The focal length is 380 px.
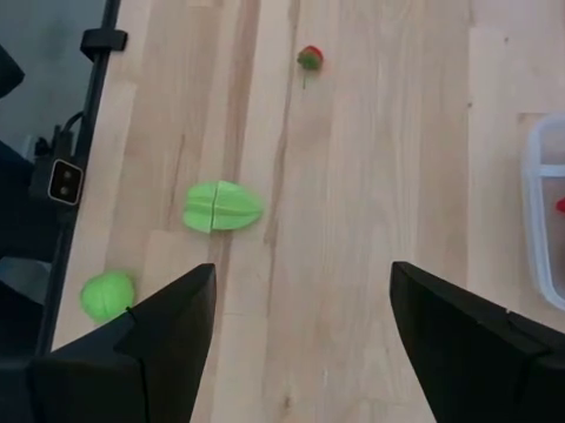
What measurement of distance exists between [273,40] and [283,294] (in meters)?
0.289

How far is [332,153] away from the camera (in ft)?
1.343

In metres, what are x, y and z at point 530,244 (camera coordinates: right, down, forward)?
(0.235, 0.032, 0.371)

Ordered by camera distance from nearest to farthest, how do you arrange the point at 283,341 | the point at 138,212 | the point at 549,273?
the point at 549,273 < the point at 283,341 < the point at 138,212

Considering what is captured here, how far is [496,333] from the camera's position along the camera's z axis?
0.216 ft

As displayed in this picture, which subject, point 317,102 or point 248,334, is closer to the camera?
point 248,334

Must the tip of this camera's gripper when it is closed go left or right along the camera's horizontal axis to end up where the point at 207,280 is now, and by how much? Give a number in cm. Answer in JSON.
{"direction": "left", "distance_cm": 2.3}

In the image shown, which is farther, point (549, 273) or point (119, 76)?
point (119, 76)

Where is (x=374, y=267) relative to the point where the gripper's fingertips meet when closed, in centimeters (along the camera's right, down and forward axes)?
(8.6, 3.6, 27.2)

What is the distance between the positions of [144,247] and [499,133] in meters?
0.390

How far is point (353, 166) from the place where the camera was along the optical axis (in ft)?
1.326

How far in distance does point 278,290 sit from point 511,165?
10.40 inches

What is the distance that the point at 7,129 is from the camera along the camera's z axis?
1.401 metres

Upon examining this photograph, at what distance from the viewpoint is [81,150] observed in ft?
1.431

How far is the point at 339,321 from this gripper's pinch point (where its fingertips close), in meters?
0.284

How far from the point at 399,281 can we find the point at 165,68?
0.433m

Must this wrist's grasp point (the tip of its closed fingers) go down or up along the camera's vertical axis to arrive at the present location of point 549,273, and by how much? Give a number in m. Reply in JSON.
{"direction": "down", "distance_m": 0.031}

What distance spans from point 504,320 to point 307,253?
321 mm

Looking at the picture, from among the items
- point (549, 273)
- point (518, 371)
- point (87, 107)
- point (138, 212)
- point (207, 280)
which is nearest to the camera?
point (518, 371)

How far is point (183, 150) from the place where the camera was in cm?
42.7

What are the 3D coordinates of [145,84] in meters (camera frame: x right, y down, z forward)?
(-0.165, -0.153, 0.449)

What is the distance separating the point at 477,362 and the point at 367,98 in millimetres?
384

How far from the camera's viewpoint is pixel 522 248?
14.64 inches

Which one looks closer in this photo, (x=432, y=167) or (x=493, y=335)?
(x=493, y=335)

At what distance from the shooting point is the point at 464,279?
0.371 metres

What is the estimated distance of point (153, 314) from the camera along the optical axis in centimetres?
7.1

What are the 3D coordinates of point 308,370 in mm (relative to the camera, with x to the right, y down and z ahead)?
(25, 154, 369)
